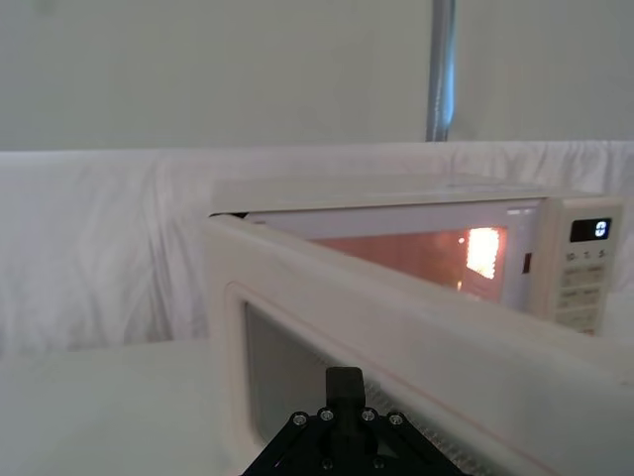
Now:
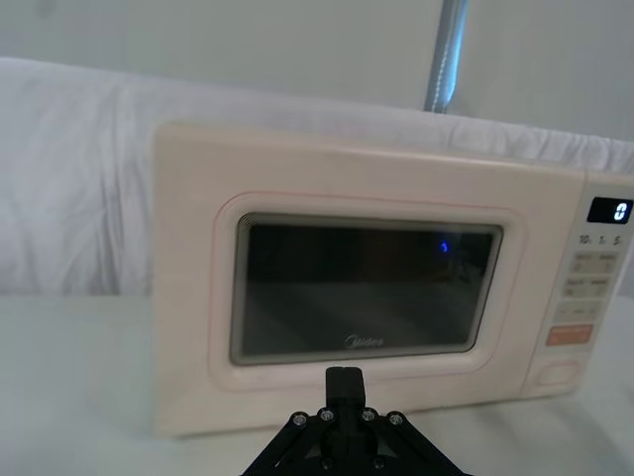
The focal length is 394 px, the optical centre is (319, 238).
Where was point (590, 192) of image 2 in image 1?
[569, 217]
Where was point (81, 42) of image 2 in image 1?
[117, 120]
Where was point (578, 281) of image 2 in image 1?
[571, 293]
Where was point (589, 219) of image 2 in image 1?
[572, 240]
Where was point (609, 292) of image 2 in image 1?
[603, 298]
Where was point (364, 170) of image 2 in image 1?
[369, 230]
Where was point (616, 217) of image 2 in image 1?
[597, 234]
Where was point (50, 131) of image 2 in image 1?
[103, 206]
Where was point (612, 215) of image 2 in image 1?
[593, 233]
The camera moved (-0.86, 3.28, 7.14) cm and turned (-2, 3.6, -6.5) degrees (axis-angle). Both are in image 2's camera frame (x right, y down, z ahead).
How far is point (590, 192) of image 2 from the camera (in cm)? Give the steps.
In image 1: (569, 217)
Lens distortion: small
Corrected for the turn = (569, 217) rotated by (2, -3.6, 6.5) degrees = (537, 230)
Disparity in x = 537 - 590 = -53 px
Pixels from centre = 537 - 319 = 218 px
Depth = (focal length * move right - pixels from centre * move ahead) / disparity = (394 * (-0.86) - 218 * 7.14) / (-53) = (-338.84 - 1556.52) / (-53) = -1895.36 / (-53) = 35.8 cm
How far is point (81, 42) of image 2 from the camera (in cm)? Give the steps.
In image 1: (117, 120)
Lens distortion: small
Corrected for the turn = (117, 120) rotated by (2, -3.6, 6.5) degrees = (98, 76)
Disparity in y = 76 - 42 = 34 px
Pixels from centre = 76 - 238 = -162 px
Depth = (focal length * move down - pixels from centre * move ahead) / disparity = (394 * 3.28 - (-162) * 7.14) / 34 = (1292.32 - (-1156.68)) / 34 = 2449 / 34 = 72.0 cm
